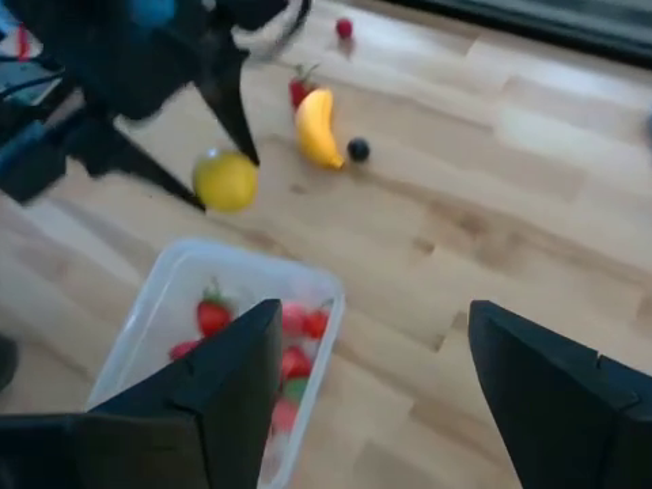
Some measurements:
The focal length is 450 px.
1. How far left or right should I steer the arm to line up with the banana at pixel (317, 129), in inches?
Left 1.6 in
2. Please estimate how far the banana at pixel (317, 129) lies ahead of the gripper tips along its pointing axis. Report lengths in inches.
Approx. 14.6 in
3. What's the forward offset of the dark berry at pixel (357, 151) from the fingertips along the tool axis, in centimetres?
Approx. 35.8 cm
